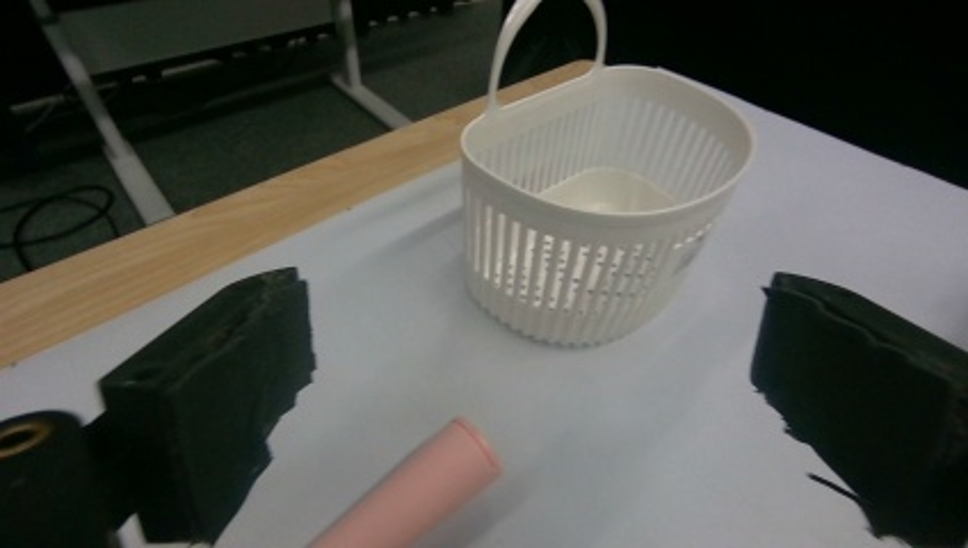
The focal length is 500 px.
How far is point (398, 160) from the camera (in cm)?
43.5
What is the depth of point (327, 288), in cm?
29.9
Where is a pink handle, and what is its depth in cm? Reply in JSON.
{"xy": [453, 466], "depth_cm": 19.1}
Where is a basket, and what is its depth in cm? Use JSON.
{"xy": [603, 163], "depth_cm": 34.1}
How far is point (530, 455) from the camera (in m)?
0.23
